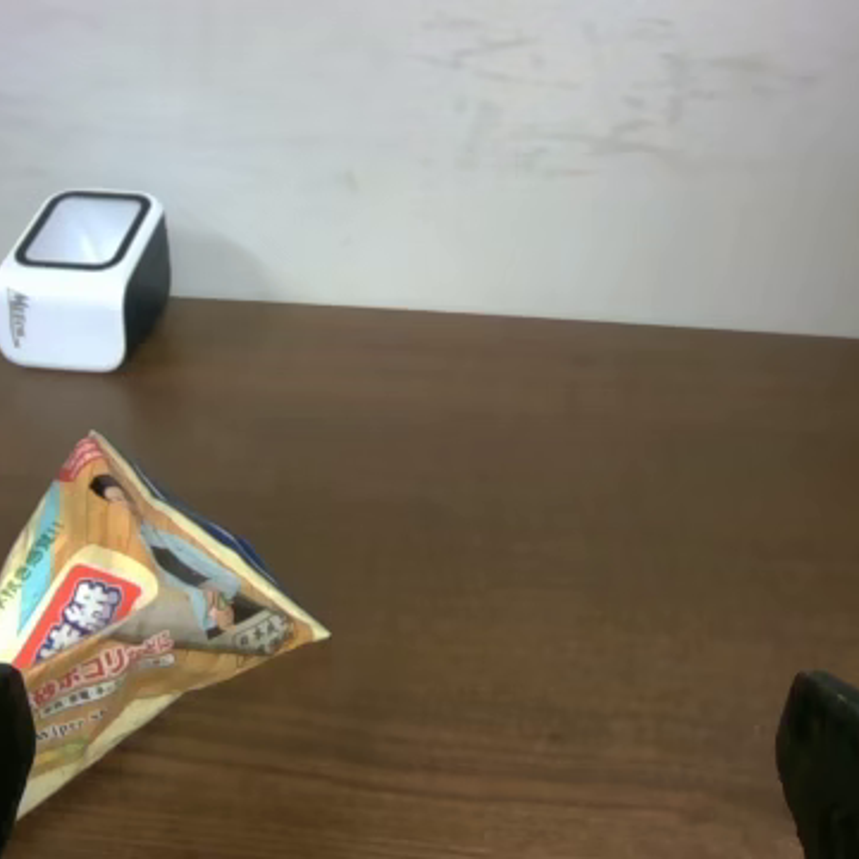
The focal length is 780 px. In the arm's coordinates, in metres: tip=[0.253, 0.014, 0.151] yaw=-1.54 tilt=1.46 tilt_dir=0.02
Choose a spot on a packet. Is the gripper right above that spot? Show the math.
Packet: pixel (134, 607)
Spot straight below the gripper: below the image
Offset right in the image ≈ -0.080 m
Offset up in the image ≈ 0.111 m
Image right, in the arm's axes = (cos(yaw), sin(yaw)) = (cos(-1.54), sin(-1.54)) = (0.031, -1.000)
Image up, in the arm's axes = (-sin(yaw), cos(yaw)) = (1.000, 0.031)
Move = offset right × image right + offset up × image up = -0.080 × (0.031, -1.000) + 0.111 × (1.000, 0.031) = (0.109, 0.083) m
Goal = tip + move = (0.253, 0.014) + (0.109, 0.083) = (0.362, 0.097) m
Distance to move = √(0.109² + 0.083²) = 0.137 m
Lined up (within 0.02 m)? 0.137 ≥ 0.02, so no
